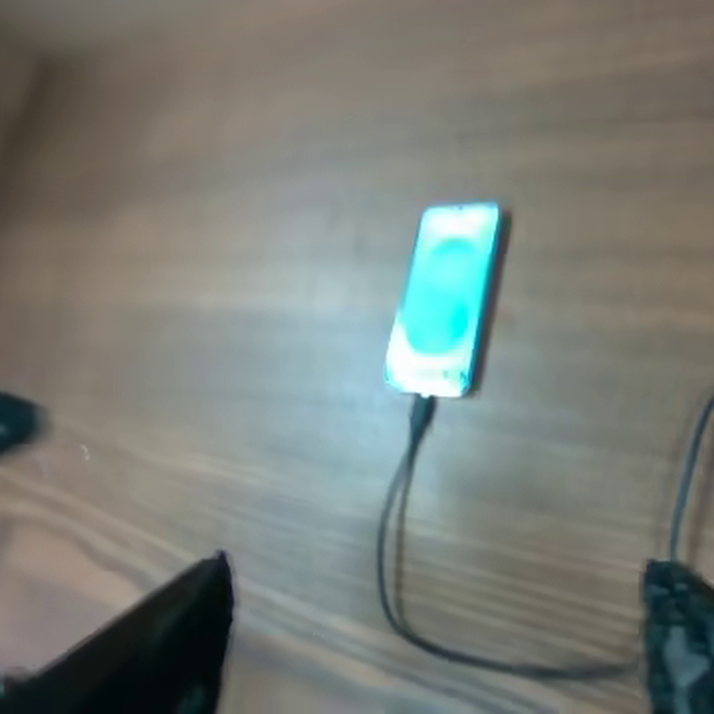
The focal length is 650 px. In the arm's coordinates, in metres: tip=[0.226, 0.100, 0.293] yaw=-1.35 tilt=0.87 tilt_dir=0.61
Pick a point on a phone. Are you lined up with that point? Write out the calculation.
Phone: at (441, 318)
Where the gripper would land if lowered vertically: (666, 597)
Offset right in the image ≈ -0.137 m
Offset up in the image ≈ 0.190 m
Image right, in the arm's axes = (cos(yaw), sin(yaw)) = (cos(-1.35), sin(-1.35)) = (0.219, -0.976)
Image up, in the arm's axes = (-sin(yaw), cos(yaw)) = (0.976, 0.219)
Move = offset right × image right + offset up × image up = -0.137 × (0.219, -0.976) + 0.190 × (0.976, 0.219) = (0.155, 0.175) m
New position = tip + move = (0.226, 0.100) + (0.155, 0.175) = (0.381, 0.275) m
Distance to move = √(0.155² + 0.175²) = 0.234 m
Lined up (within 0.02 m)? 0.234 ≥ 0.02, so no
